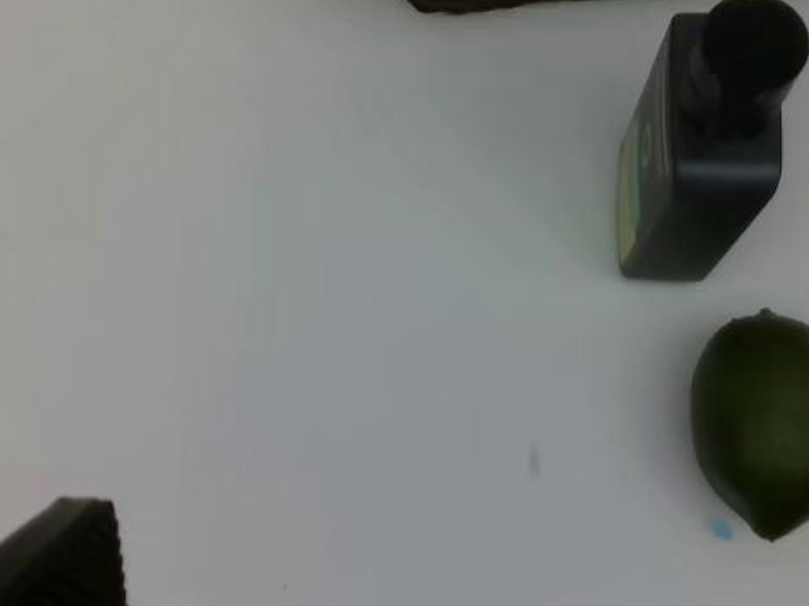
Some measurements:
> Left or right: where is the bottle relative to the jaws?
right
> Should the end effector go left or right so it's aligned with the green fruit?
right
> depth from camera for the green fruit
36 centimeters
